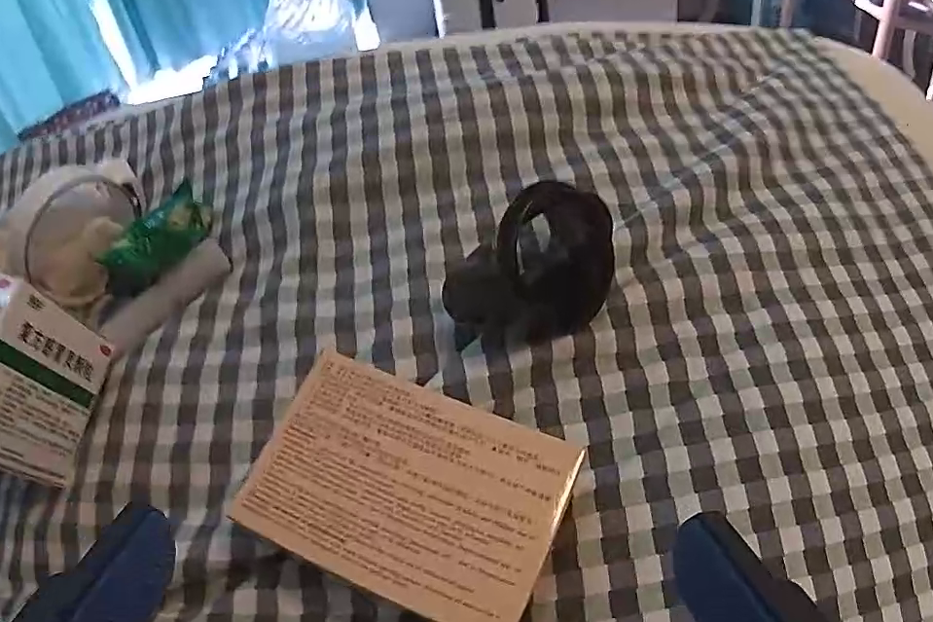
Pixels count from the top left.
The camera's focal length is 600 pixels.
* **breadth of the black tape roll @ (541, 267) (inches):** 3
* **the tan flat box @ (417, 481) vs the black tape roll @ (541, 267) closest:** tan flat box
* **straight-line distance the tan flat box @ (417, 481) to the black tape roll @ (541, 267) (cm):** 10
